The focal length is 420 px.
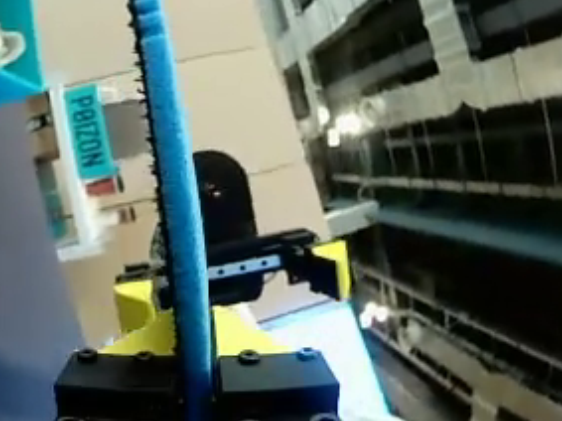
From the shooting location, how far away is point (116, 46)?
2.255 metres

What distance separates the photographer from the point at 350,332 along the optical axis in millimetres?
2097

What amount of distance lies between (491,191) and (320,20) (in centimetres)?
414.5

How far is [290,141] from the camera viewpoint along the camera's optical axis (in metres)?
2.437

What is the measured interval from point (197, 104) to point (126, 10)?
786 mm

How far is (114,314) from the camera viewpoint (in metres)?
2.099

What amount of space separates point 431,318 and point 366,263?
173.7 centimetres

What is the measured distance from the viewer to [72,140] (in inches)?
63.95

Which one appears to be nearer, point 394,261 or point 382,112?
point 382,112

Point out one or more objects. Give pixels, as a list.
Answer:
- insole (165, 201)

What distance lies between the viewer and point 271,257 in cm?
28.6

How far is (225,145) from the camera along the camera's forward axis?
2345 millimetres

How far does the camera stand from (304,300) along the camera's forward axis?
7.576 feet

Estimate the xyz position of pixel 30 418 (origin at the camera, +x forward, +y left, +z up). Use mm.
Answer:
(550, 390, -368)

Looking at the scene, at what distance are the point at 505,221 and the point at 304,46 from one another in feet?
16.039

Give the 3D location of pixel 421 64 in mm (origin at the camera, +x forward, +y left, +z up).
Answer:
(5539, -2087, 1990)

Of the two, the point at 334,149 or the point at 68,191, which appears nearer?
the point at 68,191

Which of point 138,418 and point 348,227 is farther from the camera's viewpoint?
point 348,227
